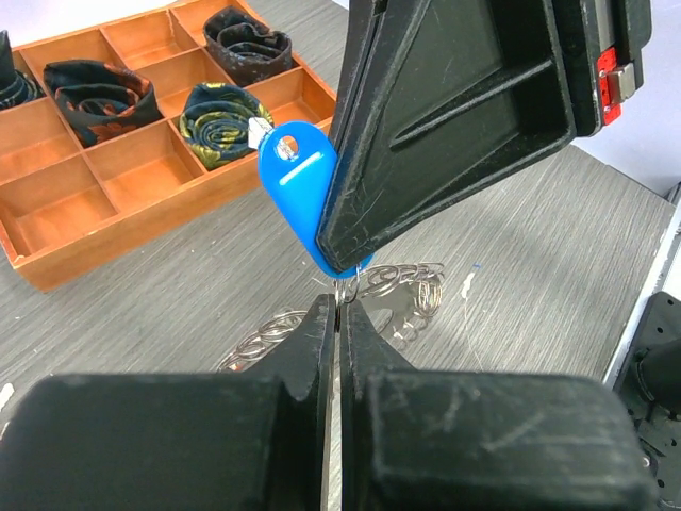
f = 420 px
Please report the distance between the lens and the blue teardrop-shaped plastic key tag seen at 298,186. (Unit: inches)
Maybe 4.3 inches.
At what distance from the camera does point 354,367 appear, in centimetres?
That's 8.3 centimetres.
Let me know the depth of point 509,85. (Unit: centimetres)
11.2 centimetres, roughly.
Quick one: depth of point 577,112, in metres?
Depth: 0.117 metres.
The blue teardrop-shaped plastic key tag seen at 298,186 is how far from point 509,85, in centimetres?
6.3 centimetres or so.
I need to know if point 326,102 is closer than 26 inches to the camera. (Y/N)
Y
